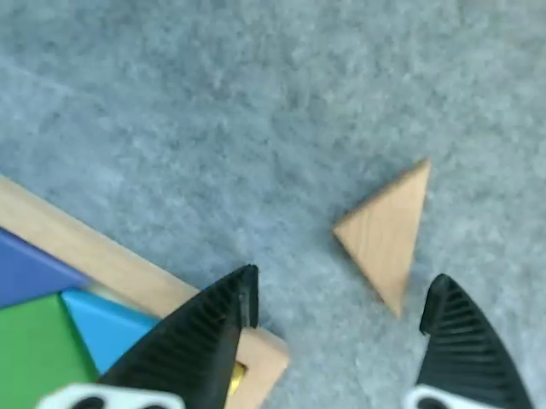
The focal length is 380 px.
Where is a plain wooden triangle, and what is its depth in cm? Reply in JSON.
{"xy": [389, 229], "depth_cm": 11.3}
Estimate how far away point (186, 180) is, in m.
0.12
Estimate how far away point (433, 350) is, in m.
0.09
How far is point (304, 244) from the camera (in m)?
0.12
